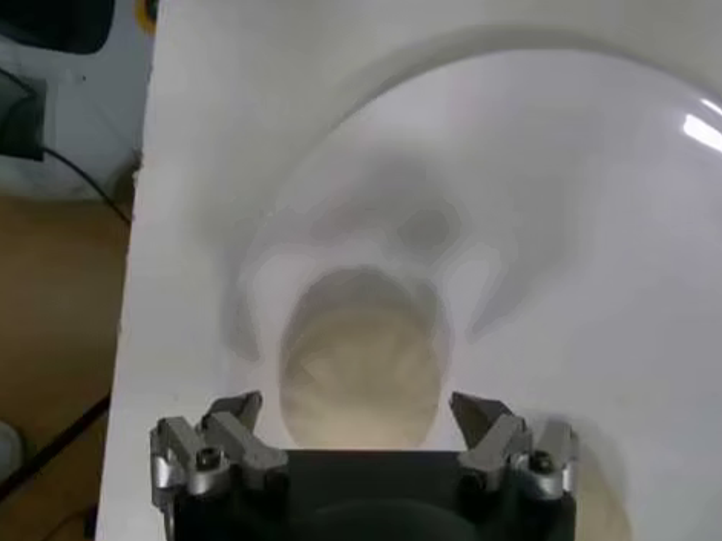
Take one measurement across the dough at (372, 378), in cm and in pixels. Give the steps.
True size: about 7.7 cm
Edges: (282, 378), (439, 378)
Size in the image = 439 - 282 = 157 px
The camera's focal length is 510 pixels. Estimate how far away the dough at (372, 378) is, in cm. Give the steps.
Depth = focal length * true size / size in the image = 510 * 7.7 / 157 = 25.0 cm
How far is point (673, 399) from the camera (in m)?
0.267
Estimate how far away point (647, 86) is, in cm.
24.6
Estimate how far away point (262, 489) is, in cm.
14.6
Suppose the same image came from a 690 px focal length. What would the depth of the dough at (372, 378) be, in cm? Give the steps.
Depth = focal length * true size / size in the image = 690 * 7.7 / 157 = 33.8 cm
